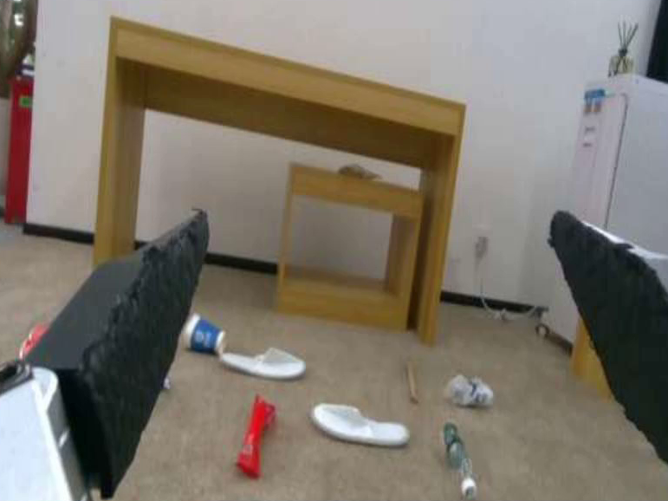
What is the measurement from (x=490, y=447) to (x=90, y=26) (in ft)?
7.23

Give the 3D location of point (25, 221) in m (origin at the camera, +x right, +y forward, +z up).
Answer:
(-1.533, 2.068, 0.109)

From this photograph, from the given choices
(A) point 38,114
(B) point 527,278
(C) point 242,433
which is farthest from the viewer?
(B) point 527,278

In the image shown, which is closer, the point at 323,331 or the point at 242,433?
the point at 242,433

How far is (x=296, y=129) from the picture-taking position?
1.90m

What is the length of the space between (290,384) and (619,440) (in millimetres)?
1089

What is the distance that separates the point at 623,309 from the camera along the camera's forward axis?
94 millimetres

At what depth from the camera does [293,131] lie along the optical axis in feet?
6.26

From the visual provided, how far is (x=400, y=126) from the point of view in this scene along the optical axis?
1.91 meters

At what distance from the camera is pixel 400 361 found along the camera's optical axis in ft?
5.16

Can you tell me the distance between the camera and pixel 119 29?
1458 millimetres

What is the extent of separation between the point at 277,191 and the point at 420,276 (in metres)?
0.85

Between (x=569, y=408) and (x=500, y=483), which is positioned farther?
(x=569, y=408)

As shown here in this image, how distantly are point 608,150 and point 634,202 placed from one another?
21.0 cm

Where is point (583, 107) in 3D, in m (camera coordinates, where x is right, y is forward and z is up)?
(1.240, 1.987, 0.536)

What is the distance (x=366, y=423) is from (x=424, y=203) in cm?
100.3

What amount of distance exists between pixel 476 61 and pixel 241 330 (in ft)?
5.54

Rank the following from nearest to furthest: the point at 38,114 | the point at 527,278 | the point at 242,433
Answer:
the point at 242,433
the point at 38,114
the point at 527,278

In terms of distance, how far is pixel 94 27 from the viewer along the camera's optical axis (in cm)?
199.4

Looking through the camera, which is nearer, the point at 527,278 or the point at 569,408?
the point at 569,408

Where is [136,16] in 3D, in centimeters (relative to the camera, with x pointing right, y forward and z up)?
(-97.5, 201.4, 86.3)

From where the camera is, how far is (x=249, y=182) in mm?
2203

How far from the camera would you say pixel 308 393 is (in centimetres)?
124.7
